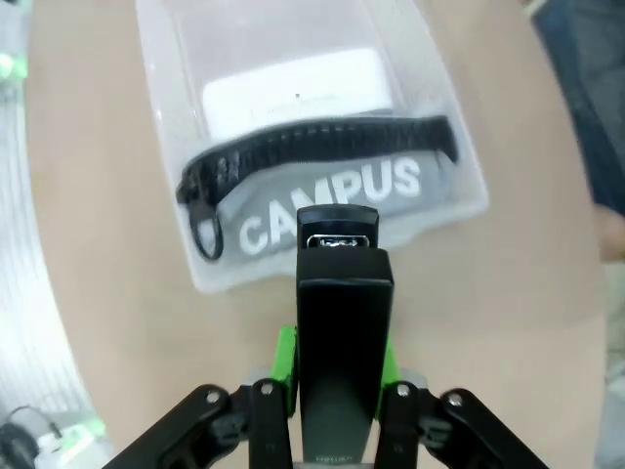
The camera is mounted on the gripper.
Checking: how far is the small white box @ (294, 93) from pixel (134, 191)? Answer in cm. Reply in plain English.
As the crow flies, the small white box @ (294, 93) to pixel (134, 191) is 18.4 centimeters.
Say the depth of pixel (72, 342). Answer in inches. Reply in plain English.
Pixel (72, 342) sits 12.2 inches from the camera.
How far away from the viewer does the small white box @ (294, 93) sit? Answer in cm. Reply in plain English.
The z-distance from the camera to the small white box @ (294, 93) is 22.5 centimeters.
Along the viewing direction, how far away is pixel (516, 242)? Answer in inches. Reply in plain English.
From where the picture was taken, pixel (516, 242) is about 11.9 inches away.
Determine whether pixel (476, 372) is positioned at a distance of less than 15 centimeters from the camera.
No
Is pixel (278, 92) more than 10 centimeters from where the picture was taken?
Yes
